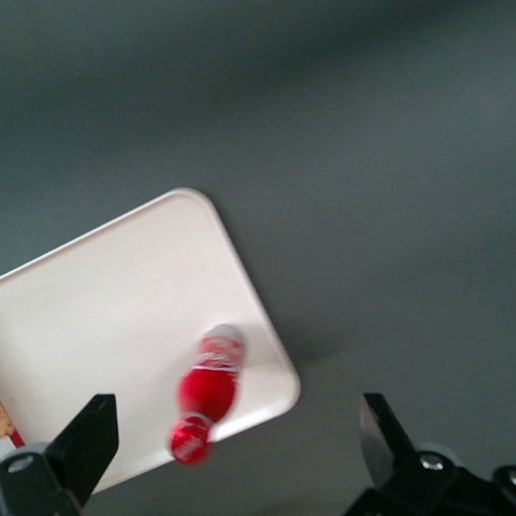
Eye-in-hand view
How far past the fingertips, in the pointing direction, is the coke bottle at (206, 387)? The remaining forward travel before the fingers are even with the coke bottle at (206, 387) is 0.158 meters.
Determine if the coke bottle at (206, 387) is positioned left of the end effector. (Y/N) Y
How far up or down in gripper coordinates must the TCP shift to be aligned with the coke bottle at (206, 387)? The up/down move of the end effector in its own frame that lines it up with the coke bottle at (206, 387) is 0.068 meters down.
